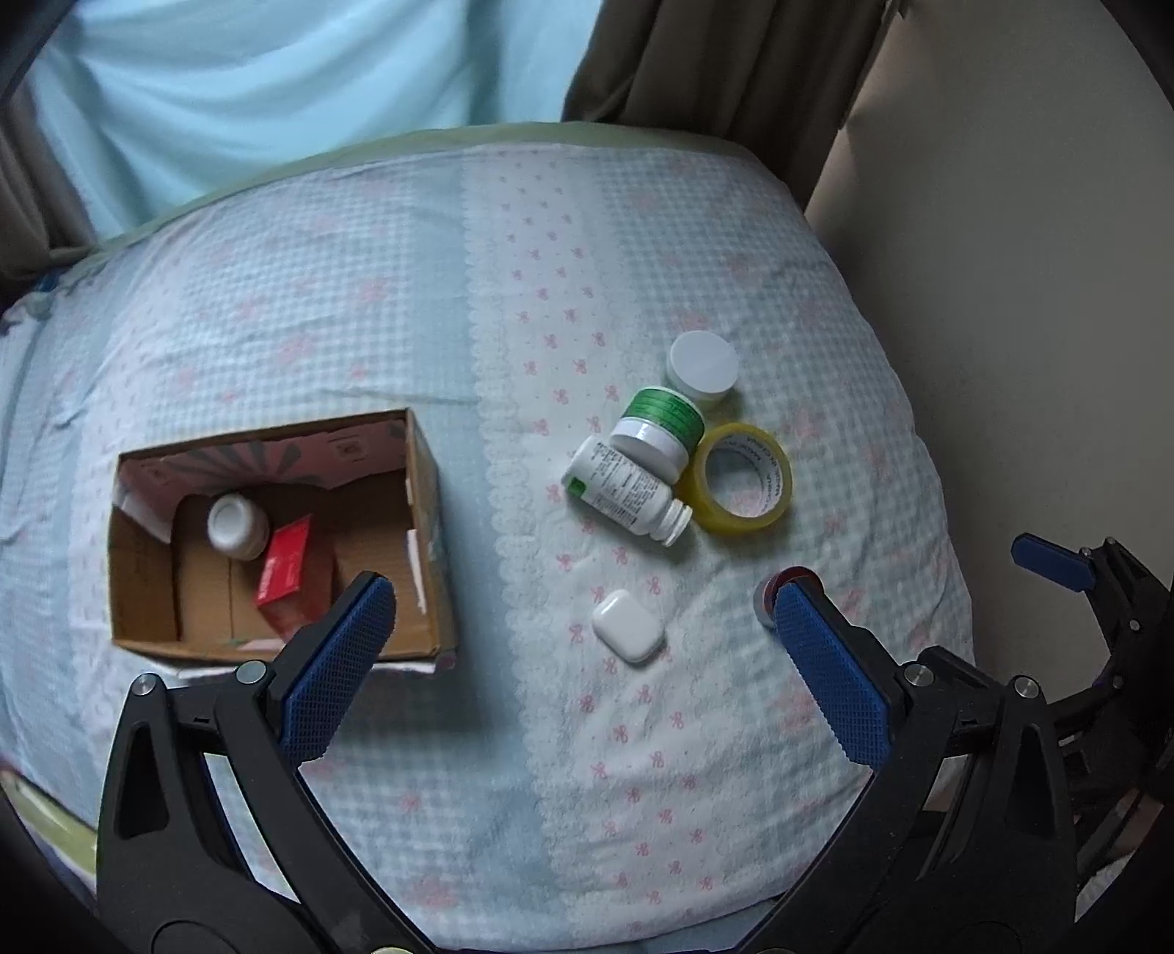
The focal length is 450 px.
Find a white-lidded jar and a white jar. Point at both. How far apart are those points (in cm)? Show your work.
White-lidded jar: at (658, 432), depth ≈ 34.6 cm
White jar: at (613, 485), depth ≈ 34.8 cm
Gap across the image ≈ 5.3 cm
Depth gap = 34.8 - 34.6 = 0.2 cm
Distance = √(gap across the image² + depth gap²) = √(5.3² + 0.2²) = 5.3 cm
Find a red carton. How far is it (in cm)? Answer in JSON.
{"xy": [299, 561], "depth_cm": 26.4}
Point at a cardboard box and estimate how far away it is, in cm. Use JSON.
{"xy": [365, 475], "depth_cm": 35.5}
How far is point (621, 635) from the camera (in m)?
0.333
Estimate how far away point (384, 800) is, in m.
0.259
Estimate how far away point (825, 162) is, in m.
0.648
